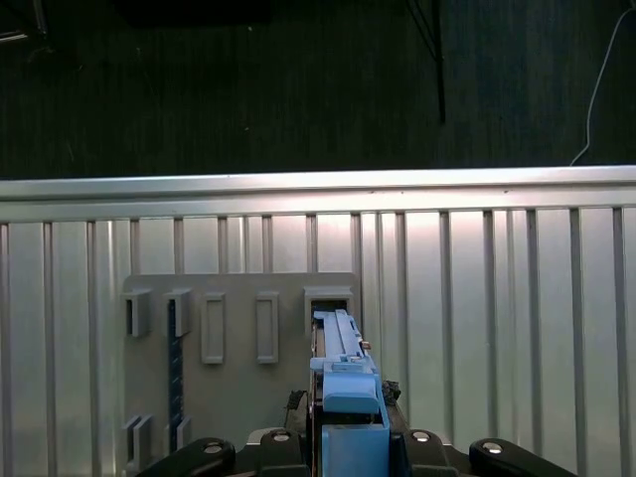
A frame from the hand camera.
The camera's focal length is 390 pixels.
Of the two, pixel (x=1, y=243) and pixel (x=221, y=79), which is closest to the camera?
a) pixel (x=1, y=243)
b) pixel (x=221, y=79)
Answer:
a) pixel (x=1, y=243)
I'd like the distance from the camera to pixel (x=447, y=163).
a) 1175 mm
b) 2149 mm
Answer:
a) 1175 mm
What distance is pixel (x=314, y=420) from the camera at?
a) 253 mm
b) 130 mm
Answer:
b) 130 mm
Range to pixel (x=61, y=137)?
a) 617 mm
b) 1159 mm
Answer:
b) 1159 mm
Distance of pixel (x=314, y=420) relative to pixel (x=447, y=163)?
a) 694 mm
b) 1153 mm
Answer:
b) 1153 mm
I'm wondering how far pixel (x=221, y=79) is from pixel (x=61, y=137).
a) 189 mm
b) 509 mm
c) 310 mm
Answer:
b) 509 mm
